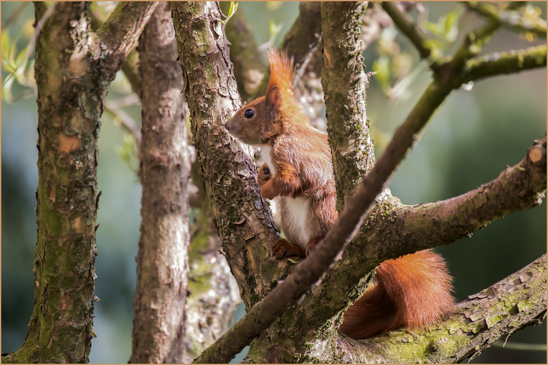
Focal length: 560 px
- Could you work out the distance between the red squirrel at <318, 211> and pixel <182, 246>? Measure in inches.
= 9.4
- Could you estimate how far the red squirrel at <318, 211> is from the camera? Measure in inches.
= 17.7
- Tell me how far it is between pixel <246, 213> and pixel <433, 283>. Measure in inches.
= 6.3
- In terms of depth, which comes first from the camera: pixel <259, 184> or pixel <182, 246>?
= pixel <259, 184>
